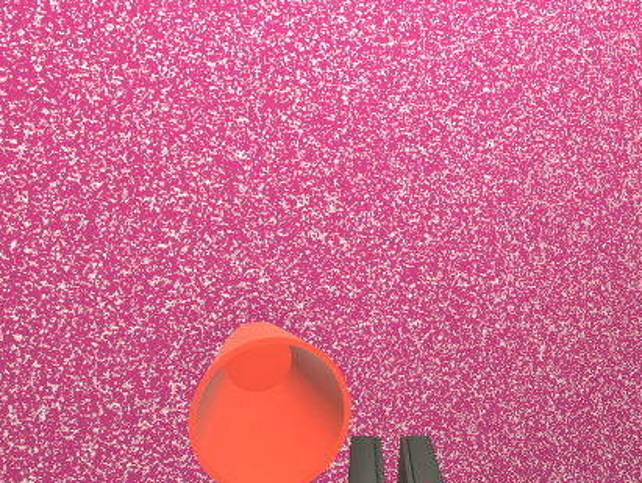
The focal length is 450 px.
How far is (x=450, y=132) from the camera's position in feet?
1.153

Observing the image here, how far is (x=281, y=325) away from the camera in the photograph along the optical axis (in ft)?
1.062

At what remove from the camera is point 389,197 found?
341mm

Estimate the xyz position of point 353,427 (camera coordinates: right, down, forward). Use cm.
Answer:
(2.6, 14.1, 33.3)

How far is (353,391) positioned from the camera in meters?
0.333

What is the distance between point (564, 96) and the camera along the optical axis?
0.372m

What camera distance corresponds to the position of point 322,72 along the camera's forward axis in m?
0.332

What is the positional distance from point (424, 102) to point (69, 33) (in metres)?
0.244

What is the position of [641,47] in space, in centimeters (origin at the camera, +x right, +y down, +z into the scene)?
(28.6, -17.2, 38.9)

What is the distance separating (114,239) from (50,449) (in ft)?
0.457

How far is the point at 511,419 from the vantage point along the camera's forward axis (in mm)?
359

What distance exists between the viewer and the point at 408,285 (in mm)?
343

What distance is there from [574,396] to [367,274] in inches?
8.54

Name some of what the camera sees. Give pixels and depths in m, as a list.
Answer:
- cup [267, 413]: 0.283 m
